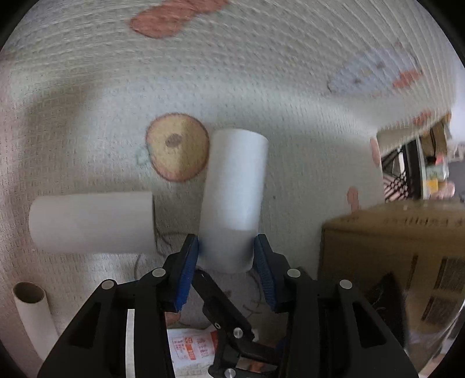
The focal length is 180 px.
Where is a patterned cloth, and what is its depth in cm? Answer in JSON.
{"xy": [261, 72], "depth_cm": 15.9}
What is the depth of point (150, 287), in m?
0.068
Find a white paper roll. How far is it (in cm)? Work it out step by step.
Pixel: (235, 198)
Opposite edges: (203, 196), (261, 204)
Apparent size = √((261 - 203)² + (204 - 196)²) = 59 px
True size ≈ 4.1 cm
Depth = focal length · true size / apparent size = 180 · 4.1 / 59 = 12.5 cm
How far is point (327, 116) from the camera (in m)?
0.207
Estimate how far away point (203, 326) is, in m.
0.152
